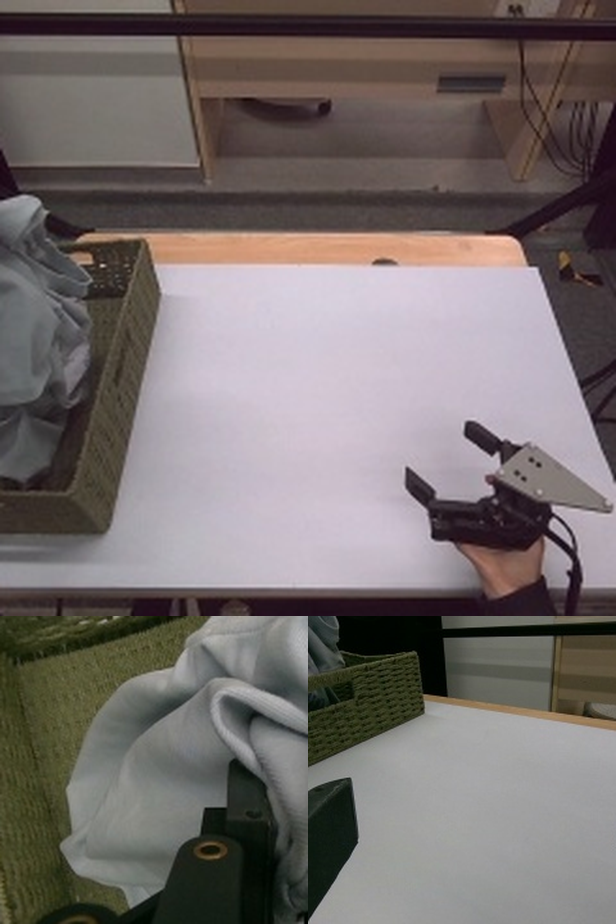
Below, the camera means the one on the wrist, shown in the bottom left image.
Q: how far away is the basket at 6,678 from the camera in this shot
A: 42.9cm.
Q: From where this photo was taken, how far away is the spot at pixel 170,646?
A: 42.4cm.
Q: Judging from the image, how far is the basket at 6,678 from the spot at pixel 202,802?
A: 34.3cm.
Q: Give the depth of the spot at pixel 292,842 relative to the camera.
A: 8.4cm.
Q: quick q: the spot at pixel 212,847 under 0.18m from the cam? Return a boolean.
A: True
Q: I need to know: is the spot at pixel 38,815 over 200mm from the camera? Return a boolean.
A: True
